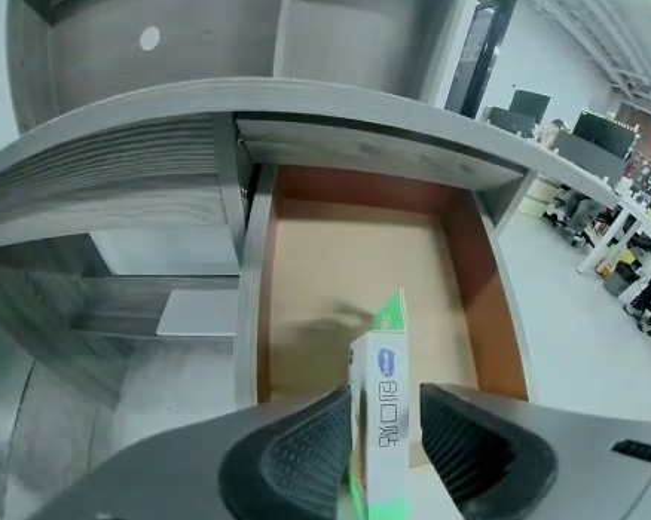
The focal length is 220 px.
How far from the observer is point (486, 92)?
209.8 centimetres

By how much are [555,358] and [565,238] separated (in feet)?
6.303

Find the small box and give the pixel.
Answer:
(382,364)

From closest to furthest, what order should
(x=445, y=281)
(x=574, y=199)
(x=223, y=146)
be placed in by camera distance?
(x=223, y=146) < (x=445, y=281) < (x=574, y=199)

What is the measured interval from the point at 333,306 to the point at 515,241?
6.428 feet

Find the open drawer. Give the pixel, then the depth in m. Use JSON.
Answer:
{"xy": [350, 253], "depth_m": 0.204}

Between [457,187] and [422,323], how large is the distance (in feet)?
0.470

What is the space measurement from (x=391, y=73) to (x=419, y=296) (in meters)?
0.458

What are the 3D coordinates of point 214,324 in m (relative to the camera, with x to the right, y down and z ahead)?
(-0.254, 0.140, 0.491)

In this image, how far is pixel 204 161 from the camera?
0.417 feet

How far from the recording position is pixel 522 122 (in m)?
1.677

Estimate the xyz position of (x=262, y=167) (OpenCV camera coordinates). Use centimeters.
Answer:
(-4.8, -6.8, 16.5)

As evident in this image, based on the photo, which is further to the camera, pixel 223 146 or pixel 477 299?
pixel 477 299

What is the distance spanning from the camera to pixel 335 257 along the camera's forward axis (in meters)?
0.200

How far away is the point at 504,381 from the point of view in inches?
4.97

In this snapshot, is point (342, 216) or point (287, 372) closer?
point (287, 372)

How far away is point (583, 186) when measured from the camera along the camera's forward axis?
3.41 inches

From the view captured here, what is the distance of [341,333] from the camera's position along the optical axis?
0.561ft

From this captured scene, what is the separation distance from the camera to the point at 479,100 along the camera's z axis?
7.085 feet
